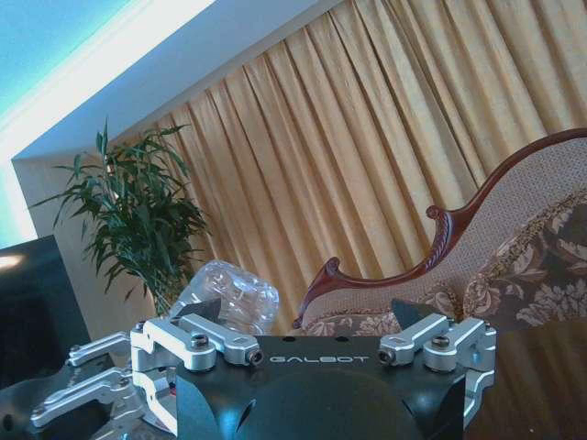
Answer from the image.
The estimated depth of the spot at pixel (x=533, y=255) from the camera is 50.3 in.
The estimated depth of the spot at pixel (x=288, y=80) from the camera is 95.6 in.
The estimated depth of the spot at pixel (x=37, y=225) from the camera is 94.7 in.
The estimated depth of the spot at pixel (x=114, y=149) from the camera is 85.6 in.
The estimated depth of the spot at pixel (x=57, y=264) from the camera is 87.2 in.
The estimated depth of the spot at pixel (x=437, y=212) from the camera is 65.0 in.
